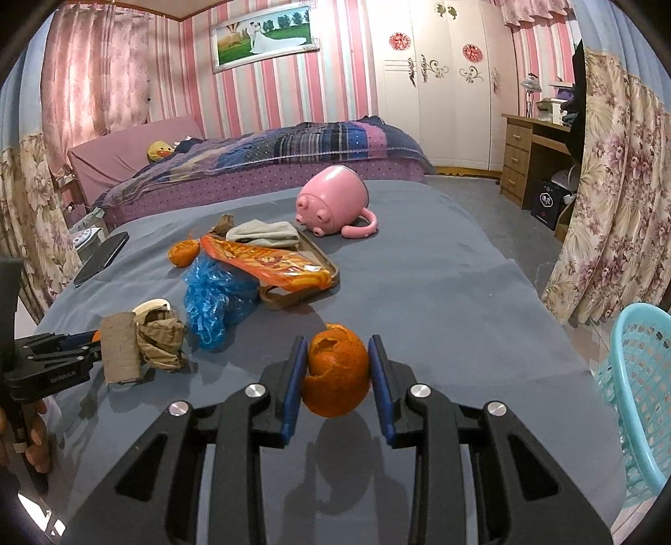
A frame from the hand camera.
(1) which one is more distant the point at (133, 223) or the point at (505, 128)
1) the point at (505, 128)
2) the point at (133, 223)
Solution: 1) the point at (505, 128)
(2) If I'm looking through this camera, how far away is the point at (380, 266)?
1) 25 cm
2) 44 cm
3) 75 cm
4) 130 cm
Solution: 1) 25 cm
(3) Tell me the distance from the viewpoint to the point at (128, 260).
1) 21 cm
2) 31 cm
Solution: 2) 31 cm
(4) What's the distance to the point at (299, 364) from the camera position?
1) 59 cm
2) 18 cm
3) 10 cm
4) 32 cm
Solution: 3) 10 cm
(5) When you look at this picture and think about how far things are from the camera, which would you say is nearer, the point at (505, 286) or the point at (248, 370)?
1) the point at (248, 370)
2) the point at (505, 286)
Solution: 1) the point at (248, 370)
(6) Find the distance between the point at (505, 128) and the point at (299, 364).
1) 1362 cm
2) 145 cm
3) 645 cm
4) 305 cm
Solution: 4) 305 cm
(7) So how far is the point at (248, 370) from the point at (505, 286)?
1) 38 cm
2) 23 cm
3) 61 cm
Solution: 2) 23 cm
